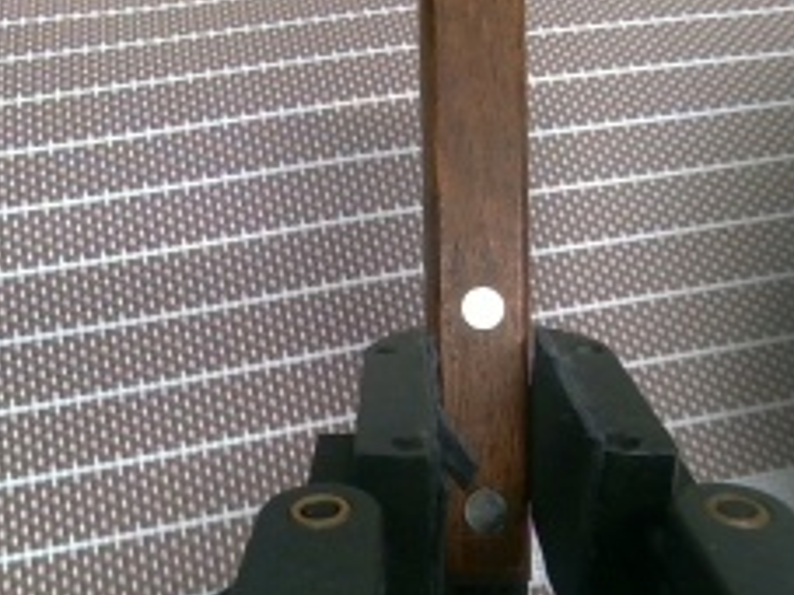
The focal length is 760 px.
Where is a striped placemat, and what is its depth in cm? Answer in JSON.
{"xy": [176, 155], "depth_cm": 14.9}
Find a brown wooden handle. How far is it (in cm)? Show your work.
Position in the image: (473, 82)
Opposite edges: (427, 273), (525, 272)
Size in pixels = √((525 - 427)² + (273 - 272)²) = 98 px
Physical size ≈ 1.2 cm
Distance = focal length × physical size / size in pixels = 760 × 1.2 / 98 = 9.3 cm
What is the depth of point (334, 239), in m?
0.15
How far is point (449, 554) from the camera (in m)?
0.10
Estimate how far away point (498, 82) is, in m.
0.10
